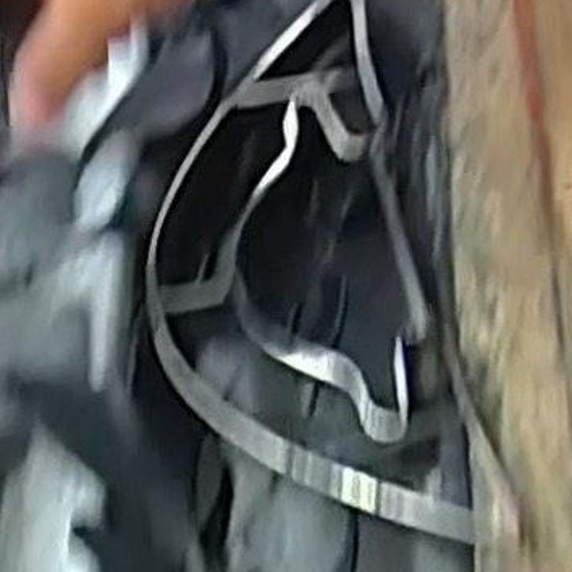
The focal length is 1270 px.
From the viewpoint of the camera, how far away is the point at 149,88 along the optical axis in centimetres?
57.9

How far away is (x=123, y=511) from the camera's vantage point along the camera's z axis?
497mm

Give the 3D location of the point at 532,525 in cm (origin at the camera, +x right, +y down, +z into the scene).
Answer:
(9.6, 9.4, 49.1)

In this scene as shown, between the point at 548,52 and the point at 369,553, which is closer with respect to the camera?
the point at 369,553

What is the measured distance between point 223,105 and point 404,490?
19.5cm

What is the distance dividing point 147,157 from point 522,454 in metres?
0.213

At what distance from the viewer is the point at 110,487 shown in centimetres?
49.8

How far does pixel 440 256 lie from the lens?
21.72 inches

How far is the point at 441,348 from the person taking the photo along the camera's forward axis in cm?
50.2

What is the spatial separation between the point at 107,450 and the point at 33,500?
35 mm

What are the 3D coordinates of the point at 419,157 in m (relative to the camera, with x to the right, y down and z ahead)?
(0.061, -0.058, 0.574)

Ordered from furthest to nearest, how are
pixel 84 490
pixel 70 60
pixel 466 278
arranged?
pixel 466 278 > pixel 84 490 > pixel 70 60

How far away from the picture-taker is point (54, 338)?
0.526 m

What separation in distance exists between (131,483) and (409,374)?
11.9 cm

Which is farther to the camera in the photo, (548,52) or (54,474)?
(548,52)

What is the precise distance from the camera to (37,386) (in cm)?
51.6

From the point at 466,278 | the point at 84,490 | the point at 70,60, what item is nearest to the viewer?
the point at 70,60

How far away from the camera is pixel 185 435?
1.746 feet

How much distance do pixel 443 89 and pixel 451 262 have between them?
9.0 centimetres

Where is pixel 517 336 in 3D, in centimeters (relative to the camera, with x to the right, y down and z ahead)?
(9.8, 2.1, 53.1)

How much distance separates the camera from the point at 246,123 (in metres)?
0.566

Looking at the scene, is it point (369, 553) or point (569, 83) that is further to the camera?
point (569, 83)

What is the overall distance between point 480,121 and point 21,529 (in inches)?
10.68
